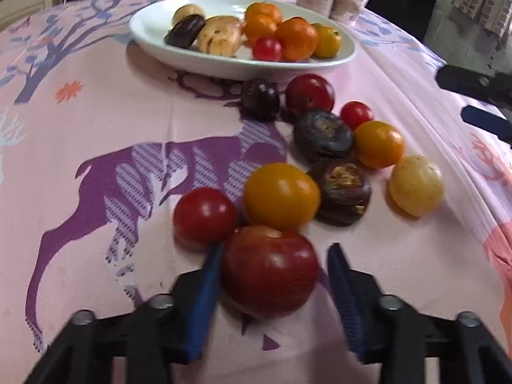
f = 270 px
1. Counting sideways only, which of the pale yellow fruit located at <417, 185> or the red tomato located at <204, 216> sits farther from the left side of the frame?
The pale yellow fruit.
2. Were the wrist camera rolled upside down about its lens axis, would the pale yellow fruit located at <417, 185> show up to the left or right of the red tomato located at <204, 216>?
Left.
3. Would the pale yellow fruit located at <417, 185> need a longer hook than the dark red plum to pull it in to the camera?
Yes.
